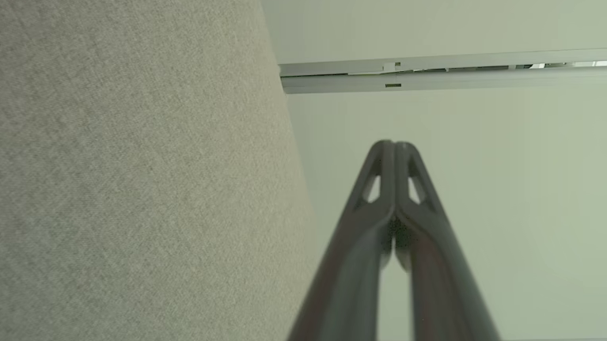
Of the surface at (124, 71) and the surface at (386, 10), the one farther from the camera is the surface at (386, 10).
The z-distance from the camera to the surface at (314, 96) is 881mm.
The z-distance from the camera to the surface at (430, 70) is 775mm.
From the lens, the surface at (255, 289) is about 381mm away.
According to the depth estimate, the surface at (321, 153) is 973mm from the camera.
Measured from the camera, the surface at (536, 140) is 802mm away.
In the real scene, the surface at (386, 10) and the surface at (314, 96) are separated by 256mm, point to point.
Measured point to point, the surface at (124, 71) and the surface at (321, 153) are 767mm apart.
